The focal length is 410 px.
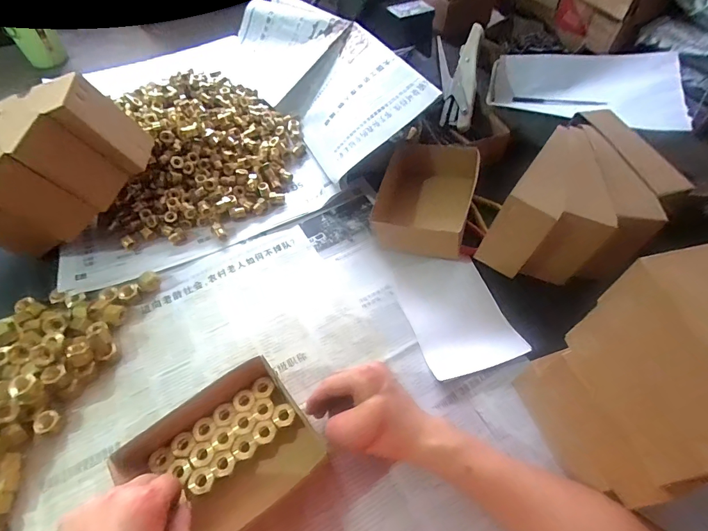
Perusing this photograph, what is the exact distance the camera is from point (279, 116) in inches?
27.06

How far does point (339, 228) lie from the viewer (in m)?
0.58

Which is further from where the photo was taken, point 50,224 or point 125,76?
point 125,76

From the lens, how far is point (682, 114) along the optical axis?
0.55 metres

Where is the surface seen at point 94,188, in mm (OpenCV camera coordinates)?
(-325, -97, 508)

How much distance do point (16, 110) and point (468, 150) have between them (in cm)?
56.0

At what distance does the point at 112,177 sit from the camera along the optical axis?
1.688 ft

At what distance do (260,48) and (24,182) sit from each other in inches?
20.13

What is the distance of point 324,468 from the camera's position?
15.31 inches

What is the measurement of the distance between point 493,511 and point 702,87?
1572 mm

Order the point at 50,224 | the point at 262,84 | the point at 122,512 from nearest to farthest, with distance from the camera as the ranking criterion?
the point at 122,512, the point at 50,224, the point at 262,84

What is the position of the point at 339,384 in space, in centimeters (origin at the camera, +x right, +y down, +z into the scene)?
(-1.3, 10.8, 36.8)

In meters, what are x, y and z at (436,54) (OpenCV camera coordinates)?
(0.135, -0.346, 0.665)

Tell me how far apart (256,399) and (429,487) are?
0.19 metres

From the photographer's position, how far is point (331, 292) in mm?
509

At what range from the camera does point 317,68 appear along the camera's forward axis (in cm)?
69.5

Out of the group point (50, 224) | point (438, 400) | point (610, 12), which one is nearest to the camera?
point (438, 400)

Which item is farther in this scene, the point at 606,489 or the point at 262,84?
the point at 262,84

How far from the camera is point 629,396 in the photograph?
29.2cm

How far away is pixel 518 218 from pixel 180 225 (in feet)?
1.46

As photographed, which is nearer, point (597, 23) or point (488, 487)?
point (488, 487)

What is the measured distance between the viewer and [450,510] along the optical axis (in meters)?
0.36

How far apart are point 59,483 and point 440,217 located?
506 millimetres
